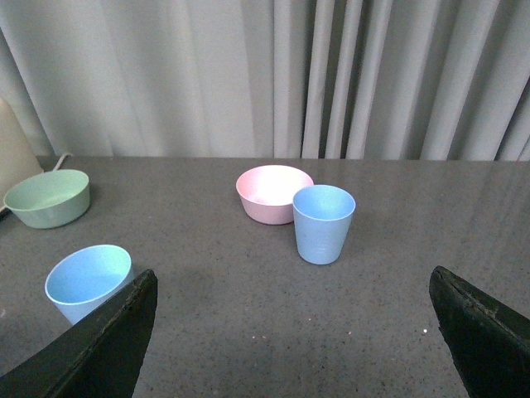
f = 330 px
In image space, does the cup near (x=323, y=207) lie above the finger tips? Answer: yes
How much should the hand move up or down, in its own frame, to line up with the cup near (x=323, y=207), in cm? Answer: down: 15.7
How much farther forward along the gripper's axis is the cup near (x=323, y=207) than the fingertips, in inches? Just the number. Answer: 12.0
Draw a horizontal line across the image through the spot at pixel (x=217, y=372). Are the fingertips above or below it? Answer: above
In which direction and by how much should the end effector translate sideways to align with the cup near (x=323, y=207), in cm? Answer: right: 6.9
